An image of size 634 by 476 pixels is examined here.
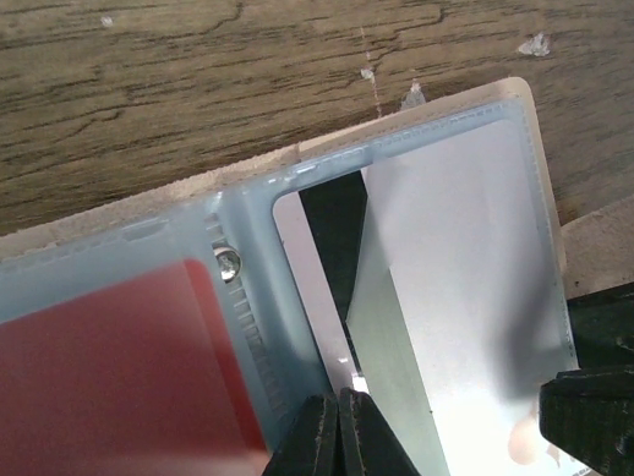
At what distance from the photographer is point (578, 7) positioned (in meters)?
0.119

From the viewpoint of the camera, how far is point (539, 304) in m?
0.107

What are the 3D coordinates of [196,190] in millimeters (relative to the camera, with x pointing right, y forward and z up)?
(-21, 83, 8)

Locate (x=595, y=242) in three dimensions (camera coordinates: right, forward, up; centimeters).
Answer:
(7.4, 12.4, -0.1)

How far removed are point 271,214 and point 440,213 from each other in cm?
3.5

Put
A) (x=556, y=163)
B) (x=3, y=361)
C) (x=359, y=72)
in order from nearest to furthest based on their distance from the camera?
(x=3, y=361), (x=359, y=72), (x=556, y=163)

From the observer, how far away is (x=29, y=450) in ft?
0.233

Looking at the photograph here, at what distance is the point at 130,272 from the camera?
0.251ft

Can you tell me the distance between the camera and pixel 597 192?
127 millimetres

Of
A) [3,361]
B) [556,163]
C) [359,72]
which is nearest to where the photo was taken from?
[3,361]

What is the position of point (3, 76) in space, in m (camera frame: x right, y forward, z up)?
(-0.047, 0.074, 0.024)

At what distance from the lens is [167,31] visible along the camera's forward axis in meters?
0.082

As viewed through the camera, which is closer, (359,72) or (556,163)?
(359,72)

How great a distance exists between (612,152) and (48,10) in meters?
0.134

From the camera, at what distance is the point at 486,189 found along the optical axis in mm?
99

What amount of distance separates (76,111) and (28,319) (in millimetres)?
33

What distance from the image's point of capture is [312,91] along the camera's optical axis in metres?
0.093

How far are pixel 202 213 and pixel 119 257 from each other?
0.049ft

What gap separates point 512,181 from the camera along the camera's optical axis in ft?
0.333

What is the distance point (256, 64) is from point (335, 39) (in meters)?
0.017

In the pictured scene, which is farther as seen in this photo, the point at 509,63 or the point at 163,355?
the point at 509,63

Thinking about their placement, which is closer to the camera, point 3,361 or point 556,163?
point 3,361

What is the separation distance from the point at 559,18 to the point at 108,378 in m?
0.128
